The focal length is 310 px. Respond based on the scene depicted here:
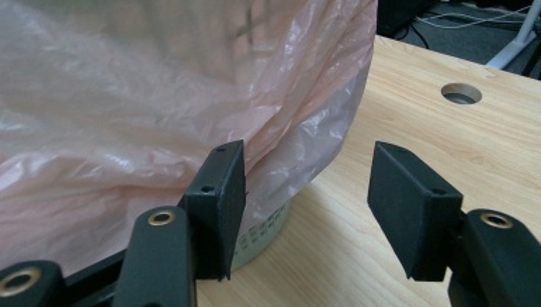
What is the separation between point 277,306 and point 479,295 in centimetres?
21.1

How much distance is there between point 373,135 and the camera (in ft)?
1.215

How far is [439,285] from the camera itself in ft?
0.795

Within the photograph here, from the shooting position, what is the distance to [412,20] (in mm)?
1846

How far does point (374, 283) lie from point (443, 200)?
21.0 cm

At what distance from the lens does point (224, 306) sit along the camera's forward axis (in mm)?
253

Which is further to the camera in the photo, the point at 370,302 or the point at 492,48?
the point at 492,48

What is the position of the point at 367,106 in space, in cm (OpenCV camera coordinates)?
(13.2, -6.4, 41.1)

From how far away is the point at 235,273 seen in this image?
0.892ft

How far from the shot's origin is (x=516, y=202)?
0.935 ft

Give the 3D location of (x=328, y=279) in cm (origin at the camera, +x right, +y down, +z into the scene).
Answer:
(4.9, 10.6, 25.7)

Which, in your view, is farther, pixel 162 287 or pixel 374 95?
pixel 374 95

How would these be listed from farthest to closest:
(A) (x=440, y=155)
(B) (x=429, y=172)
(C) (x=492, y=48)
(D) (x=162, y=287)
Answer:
(C) (x=492, y=48) → (A) (x=440, y=155) → (B) (x=429, y=172) → (D) (x=162, y=287)

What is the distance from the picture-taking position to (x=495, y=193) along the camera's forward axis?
0.294 metres

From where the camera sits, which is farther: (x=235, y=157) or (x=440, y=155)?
(x=440, y=155)

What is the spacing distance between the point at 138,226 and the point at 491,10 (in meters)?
2.417

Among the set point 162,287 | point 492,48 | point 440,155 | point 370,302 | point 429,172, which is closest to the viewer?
point 162,287

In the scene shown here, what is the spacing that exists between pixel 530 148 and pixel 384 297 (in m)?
0.246

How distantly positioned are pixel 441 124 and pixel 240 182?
354mm

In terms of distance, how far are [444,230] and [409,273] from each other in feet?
0.049

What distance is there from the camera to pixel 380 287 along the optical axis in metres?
0.247

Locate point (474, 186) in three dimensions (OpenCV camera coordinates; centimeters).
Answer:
(20.7, 3.3, 30.3)

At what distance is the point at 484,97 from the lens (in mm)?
393
